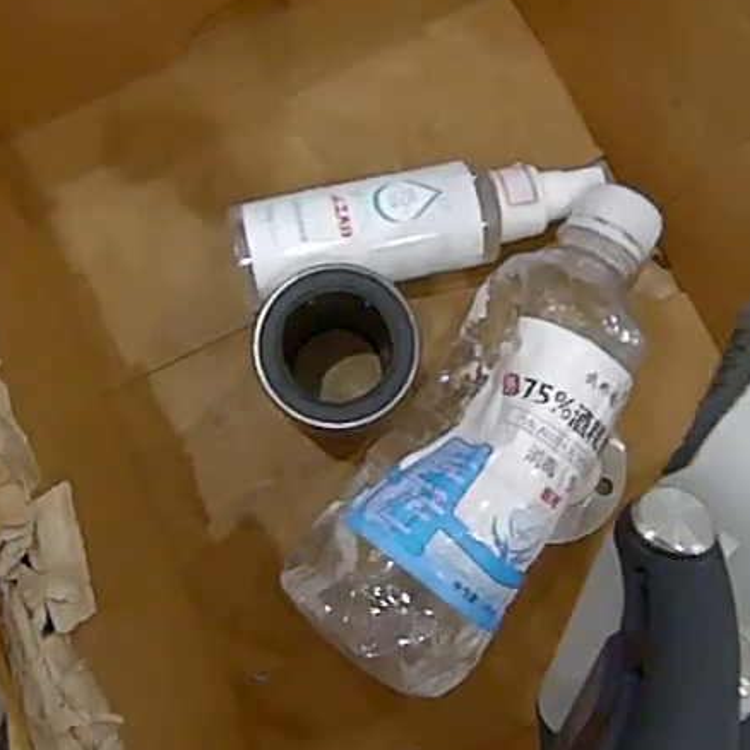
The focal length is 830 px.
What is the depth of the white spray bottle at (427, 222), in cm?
30.1
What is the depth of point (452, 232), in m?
0.291
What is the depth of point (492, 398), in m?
0.256
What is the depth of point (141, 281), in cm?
32.4
